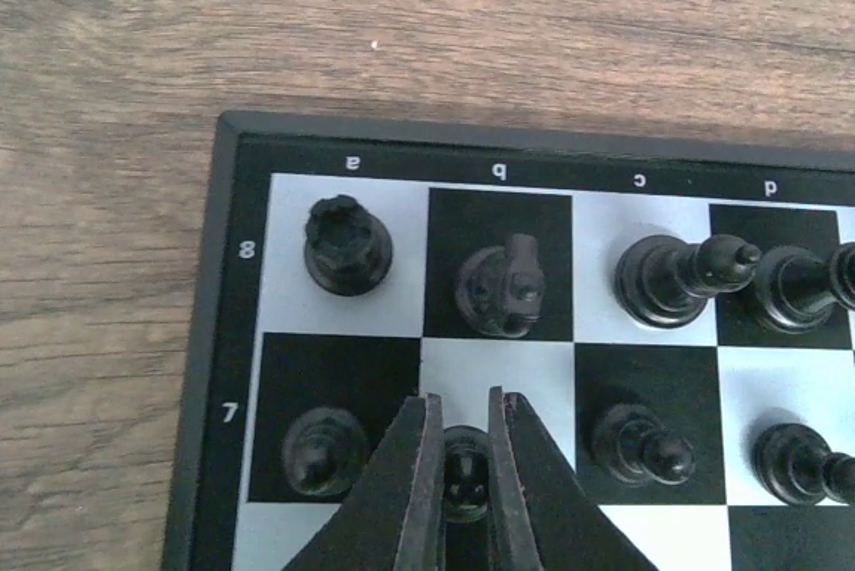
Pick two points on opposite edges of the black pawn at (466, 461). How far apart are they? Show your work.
Actual span ≈ 1.6 cm
Edge pixels: (466, 427), (466, 522)
Apparent span = 522 − 427 = 95 px
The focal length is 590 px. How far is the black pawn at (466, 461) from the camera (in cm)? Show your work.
Depth = focal length × actual span ÷ apparent span = 590 × 1.6 ÷ 95 = 9.9 cm
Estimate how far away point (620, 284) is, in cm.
12.3
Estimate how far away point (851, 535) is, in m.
0.119
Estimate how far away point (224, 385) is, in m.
0.113
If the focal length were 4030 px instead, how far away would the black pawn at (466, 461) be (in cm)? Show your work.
Depth = focal length × actual span ÷ apparent span = 4030 × 1.6 ÷ 95 = 67.9 cm
